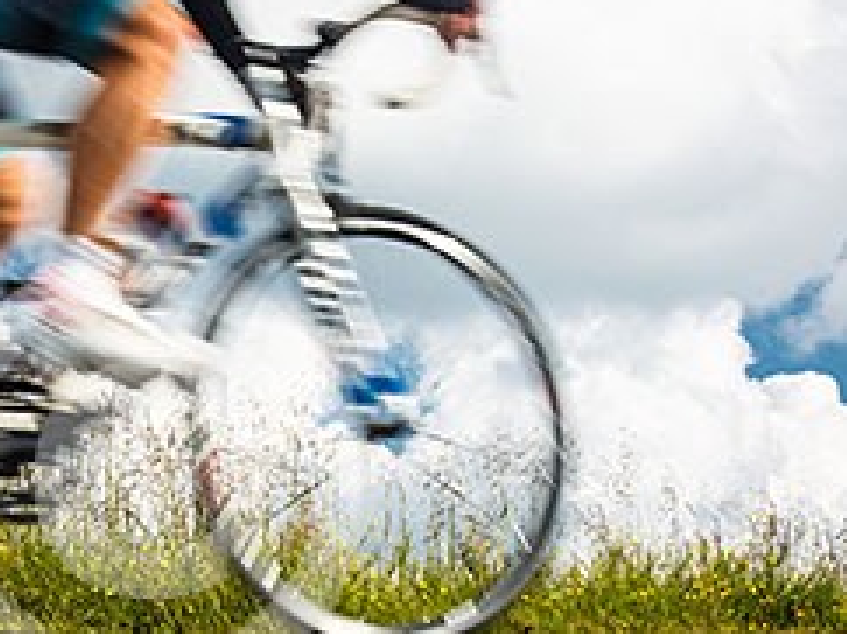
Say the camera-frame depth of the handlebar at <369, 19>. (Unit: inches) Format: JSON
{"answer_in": 101.7}

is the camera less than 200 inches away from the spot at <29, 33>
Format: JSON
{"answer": true}

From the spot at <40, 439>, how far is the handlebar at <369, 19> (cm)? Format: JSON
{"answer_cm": 76.1}

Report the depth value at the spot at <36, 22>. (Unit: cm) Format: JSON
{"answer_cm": 237.7}

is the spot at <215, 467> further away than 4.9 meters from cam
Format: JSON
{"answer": false}

